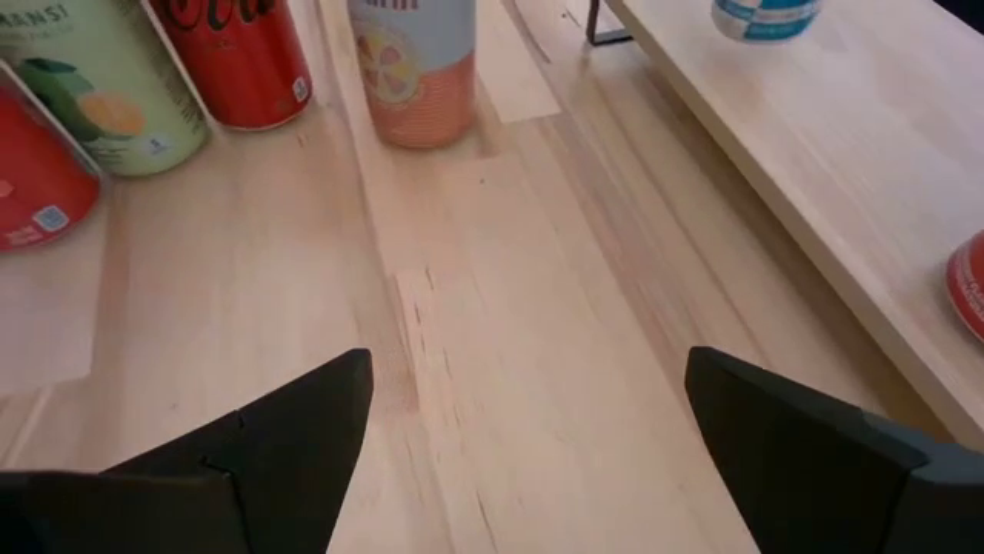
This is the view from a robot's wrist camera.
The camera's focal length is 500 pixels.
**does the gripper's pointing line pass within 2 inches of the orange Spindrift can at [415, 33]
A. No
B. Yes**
A. No

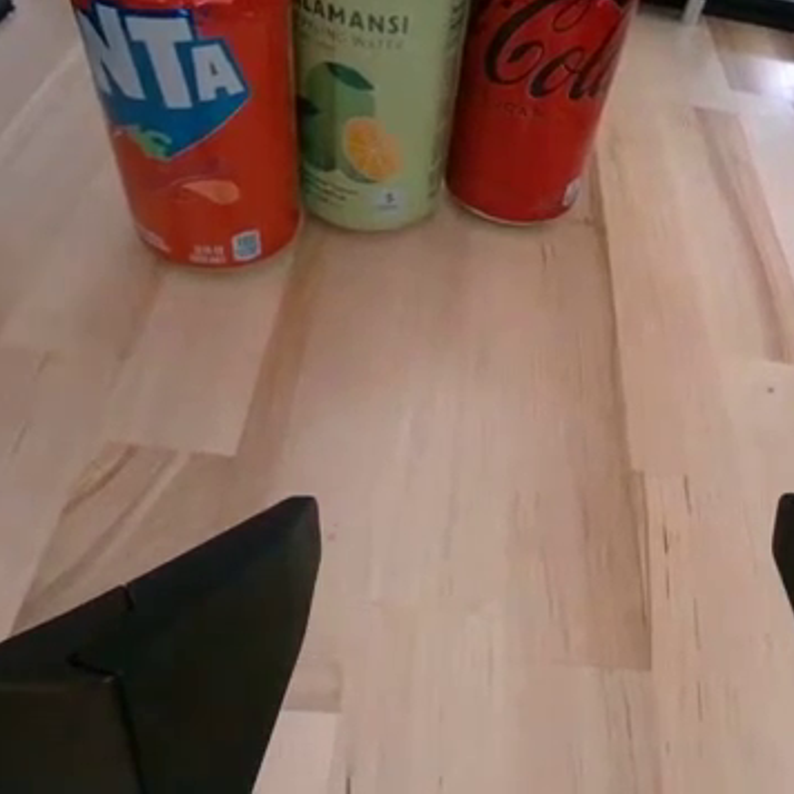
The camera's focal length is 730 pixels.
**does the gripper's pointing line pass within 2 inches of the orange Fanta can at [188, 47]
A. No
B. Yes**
A. No

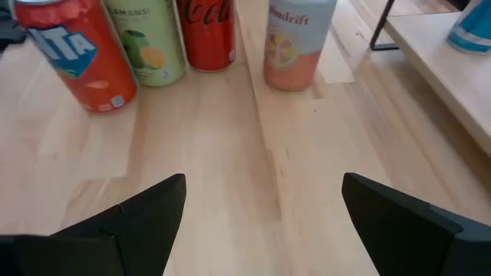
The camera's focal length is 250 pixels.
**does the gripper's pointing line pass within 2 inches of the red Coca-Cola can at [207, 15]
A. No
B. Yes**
A. No

